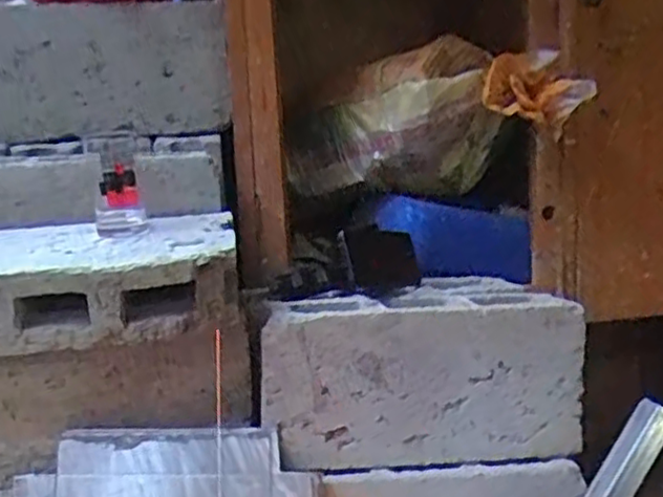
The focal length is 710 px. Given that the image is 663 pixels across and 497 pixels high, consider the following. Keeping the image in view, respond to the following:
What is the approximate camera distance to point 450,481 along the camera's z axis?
0.882 meters

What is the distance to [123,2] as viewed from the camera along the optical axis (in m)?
0.909

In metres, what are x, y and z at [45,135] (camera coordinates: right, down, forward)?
(-0.428, -0.169, 1.052)

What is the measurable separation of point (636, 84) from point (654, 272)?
0.299 meters

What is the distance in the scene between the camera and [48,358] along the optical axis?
0.795 m

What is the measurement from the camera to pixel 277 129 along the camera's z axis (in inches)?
40.92

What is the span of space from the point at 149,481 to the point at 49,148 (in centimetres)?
50.3

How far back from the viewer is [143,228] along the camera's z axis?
0.883 meters

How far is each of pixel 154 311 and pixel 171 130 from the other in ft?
1.308

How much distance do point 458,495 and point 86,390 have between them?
0.467 m

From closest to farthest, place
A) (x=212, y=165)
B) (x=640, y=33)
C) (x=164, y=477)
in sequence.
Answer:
1. (x=164, y=477)
2. (x=212, y=165)
3. (x=640, y=33)

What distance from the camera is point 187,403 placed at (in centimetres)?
86.5

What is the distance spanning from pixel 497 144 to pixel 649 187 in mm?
247

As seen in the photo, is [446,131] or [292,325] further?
[446,131]

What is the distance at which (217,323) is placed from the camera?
2.688 feet

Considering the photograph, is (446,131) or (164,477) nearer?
(164,477)

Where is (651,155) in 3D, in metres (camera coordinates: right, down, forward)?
(0.497, -0.144, 1.133)

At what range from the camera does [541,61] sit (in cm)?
106.0

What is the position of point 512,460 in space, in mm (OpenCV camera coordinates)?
(224, 263, 895)

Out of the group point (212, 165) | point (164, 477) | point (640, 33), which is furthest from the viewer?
point (640, 33)

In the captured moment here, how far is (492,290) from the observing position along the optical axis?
3.160 feet

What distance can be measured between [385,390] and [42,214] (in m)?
0.488

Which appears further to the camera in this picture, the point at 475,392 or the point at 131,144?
the point at 131,144
